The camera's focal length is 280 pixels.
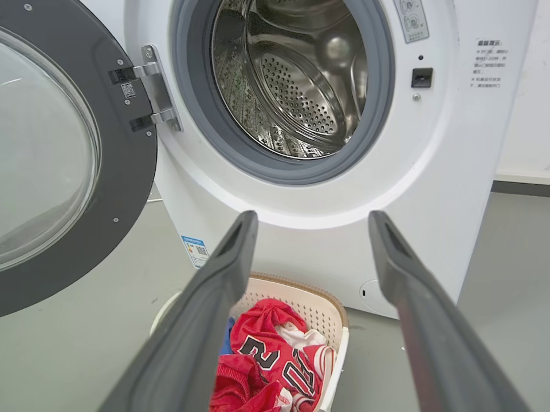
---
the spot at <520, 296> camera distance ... 555 millimetres.
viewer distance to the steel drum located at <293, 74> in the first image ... 760 millimetres.
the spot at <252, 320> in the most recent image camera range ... 547 millimetres.
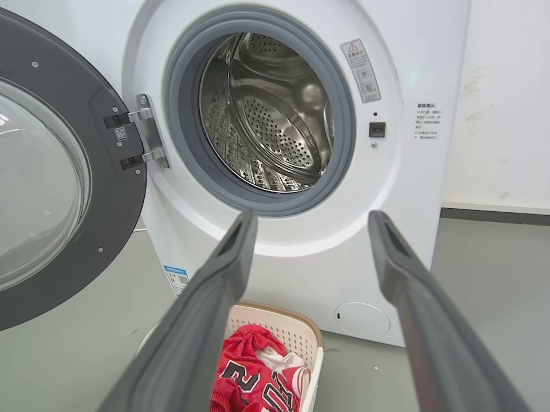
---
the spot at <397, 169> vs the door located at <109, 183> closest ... The spot at <397, 169>.
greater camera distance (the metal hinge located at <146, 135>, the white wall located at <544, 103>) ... The white wall.
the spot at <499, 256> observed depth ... 779 millimetres.
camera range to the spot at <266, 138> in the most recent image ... 889 millimetres.
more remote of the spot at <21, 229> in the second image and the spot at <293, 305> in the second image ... The spot at <293, 305> in the second image.
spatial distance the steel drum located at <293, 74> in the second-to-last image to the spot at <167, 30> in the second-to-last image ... 395 millimetres.
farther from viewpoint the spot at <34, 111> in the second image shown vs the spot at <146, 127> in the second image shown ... The spot at <146, 127> in the second image shown.
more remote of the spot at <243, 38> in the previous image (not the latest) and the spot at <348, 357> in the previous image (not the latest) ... The spot at <243, 38> in the previous image (not the latest).
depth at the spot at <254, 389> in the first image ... 437 millimetres.
